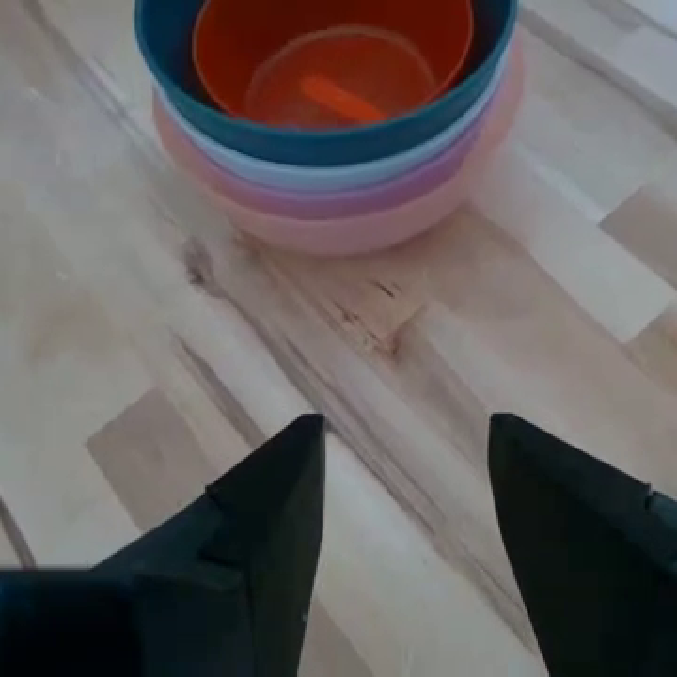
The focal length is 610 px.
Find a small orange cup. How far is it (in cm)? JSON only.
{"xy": [309, 64], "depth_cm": 29.6}
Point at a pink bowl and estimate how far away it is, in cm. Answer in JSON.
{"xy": [354, 234], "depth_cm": 26.1}
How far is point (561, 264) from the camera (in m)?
0.302
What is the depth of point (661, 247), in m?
0.301
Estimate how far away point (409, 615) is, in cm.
24.9
